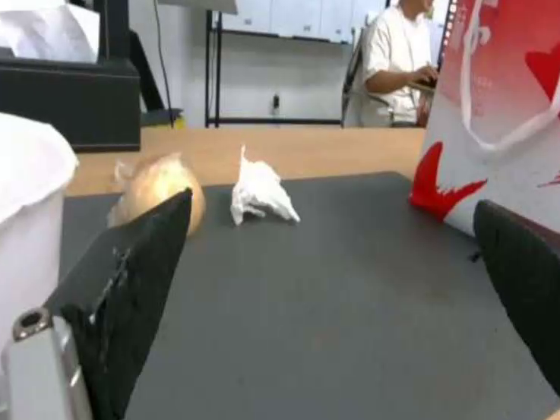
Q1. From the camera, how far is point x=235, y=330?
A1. 30.0 cm

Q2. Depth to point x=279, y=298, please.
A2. 33.8 cm

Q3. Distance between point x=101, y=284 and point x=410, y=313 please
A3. 30.8 cm

